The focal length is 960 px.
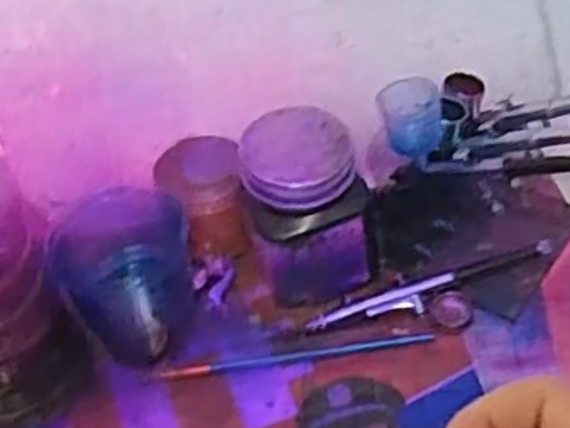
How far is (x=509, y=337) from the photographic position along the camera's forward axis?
0.537 meters

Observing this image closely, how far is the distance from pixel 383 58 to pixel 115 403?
25.8cm

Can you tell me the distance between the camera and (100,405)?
21.49 inches

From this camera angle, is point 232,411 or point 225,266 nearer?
point 232,411

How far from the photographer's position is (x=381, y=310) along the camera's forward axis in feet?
1.826

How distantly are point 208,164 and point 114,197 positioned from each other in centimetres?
6.3

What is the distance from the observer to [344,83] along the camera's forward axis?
23.49 inches

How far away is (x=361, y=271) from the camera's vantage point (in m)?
0.569

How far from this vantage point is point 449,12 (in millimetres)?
573

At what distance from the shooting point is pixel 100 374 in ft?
1.840

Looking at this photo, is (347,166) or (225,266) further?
(225,266)

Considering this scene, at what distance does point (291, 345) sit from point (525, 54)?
23.5 cm

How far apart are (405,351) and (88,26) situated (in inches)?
9.96

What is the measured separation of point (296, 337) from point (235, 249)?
7.4cm

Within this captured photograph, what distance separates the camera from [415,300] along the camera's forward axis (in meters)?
0.554

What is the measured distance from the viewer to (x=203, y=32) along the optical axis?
55.7 cm

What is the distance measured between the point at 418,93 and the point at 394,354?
0.479ft

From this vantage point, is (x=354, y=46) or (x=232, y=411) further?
(x=354, y=46)

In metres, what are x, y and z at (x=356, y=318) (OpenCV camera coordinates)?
(0.041, 0.061, 0.558)

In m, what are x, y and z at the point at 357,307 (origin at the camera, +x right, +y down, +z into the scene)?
(0.043, 0.054, 0.561)

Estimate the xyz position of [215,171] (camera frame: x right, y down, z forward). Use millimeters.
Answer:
(-40, -25, 564)
